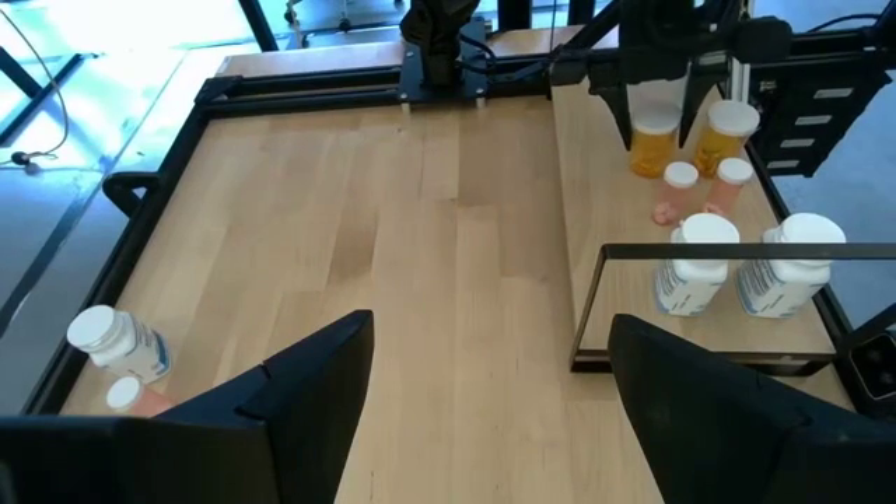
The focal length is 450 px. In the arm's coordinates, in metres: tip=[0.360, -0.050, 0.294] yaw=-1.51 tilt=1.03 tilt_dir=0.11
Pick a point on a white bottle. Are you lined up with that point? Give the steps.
White bottle: at (689, 280)
Going straight down, the gripper lands: below the picture
Offset right in the picture ≈ 0.154 m
Offset up in the picture ≈ 0.147 m
Picture right, in the arm's axes = (cos(yaw), sin(yaw)) = (cos(-1.51), sin(-1.51)) = (0.061, -0.998)
Picture up, in the arm's axes = (-sin(yaw), cos(yaw)) = (0.998, 0.061)
Move = offset right * picture right + offset up * picture up = 0.154 * (0.061, -0.998) + 0.147 * (0.998, 0.061) = (0.156, -0.145) m
New position = tip + move = (0.360, -0.050) + (0.156, -0.145) = (0.516, -0.195) m
Length of the move = sqrt(0.156^2 + (-0.145)^2) = 0.213 m
Lined up (within 0.02 m)? 0.213 >= 0.02, so no
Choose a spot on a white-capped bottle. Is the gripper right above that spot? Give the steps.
White-capped bottle: at (126, 349)
Going straight down, the gripper lands: below the picture
Offset right in the picture ≈ -0.321 m
Offset up in the picture ≈ 0.134 m
Picture right, in the arm's axes = (cos(yaw), sin(yaw)) = (cos(-1.51), sin(-1.51)) = (0.061, -0.998)
Picture up, in the arm's axes = (-sin(yaw), cos(yaw)) = (0.998, 0.061)
Move = offset right * picture right + offset up * picture up = -0.321 * (0.061, -0.998) + 0.134 * (0.998, 0.061) = (0.114, 0.329) m
New position = tip + move = (0.360, -0.050) + (0.114, 0.329) = (0.474, 0.279) m
Length of the move = sqrt(0.114^2 + 0.329^2) = 0.348 m
Lined up (within 0.02 m)? 0.348 >= 0.02, so no
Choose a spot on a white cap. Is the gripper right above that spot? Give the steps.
White cap: at (732, 114)
Going straight down, the gripper lands: below the picture
Offset right in the picture ≈ 0.243 m
Offset up in the picture ≈ 0.320 m
Picture right, in the arm's axes = (cos(yaw), sin(yaw)) = (cos(-1.51), sin(-1.51)) = (0.061, -0.998)
Picture up, in the arm's axes = (-sin(yaw), cos(yaw)) = (0.998, 0.061)
Move = offset right * picture right + offset up * picture up = 0.243 * (0.061, -0.998) + 0.320 * (0.998, 0.061) = (0.334, -0.223) m
New position = tip + move = (0.360, -0.050) + (0.334, -0.223) = (0.694, -0.273) m
Length of the move = sqrt(0.334^2 + (-0.223)^2) = 0.402 m
Lined up (within 0.02 m)? 0.402 >= 0.02, so no
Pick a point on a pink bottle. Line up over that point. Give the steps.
Pink bottle: at (679, 175)
Going straight down, the gripper lands: below the picture
Offset right in the picture ≈ 0.173 m
Offset up in the picture ≈ 0.248 m
Picture right, in the arm's axes = (cos(yaw), sin(yaw)) = (cos(-1.51), sin(-1.51)) = (0.061, -0.998)
Picture up, in the arm's axes = (-sin(yaw), cos(yaw)) = (0.998, 0.061)
Move = offset right * picture right + offset up * picture up = 0.173 * (0.061, -0.998) + 0.248 * (0.998, 0.061) = (0.258, -0.158) m
New position = tip + move = (0.360, -0.050) + (0.258, -0.158) = (0.618, -0.208) m
Length of the move = sqrt(0.258^2 + (-0.158)^2) = 0.303 m
Already lined up (within 0.02 m)? 0.303 >= 0.02, so no
